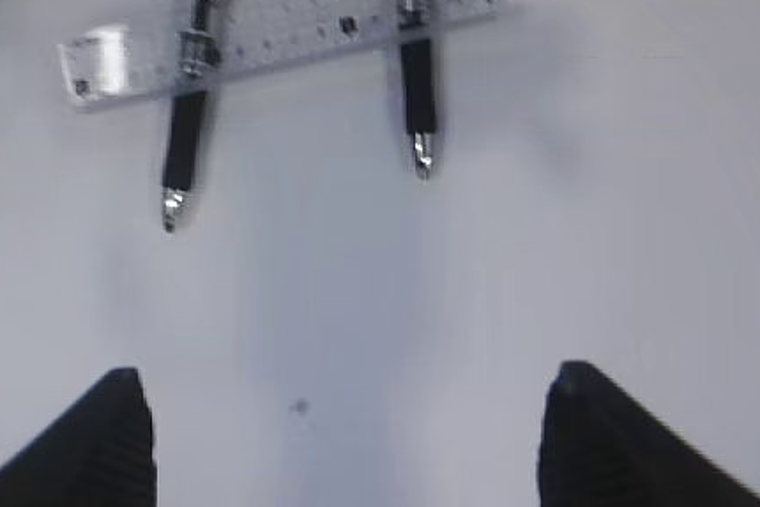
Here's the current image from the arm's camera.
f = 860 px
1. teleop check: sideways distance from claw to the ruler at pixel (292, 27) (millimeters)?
13 mm to the left
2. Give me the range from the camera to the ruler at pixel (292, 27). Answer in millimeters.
around 308 mm
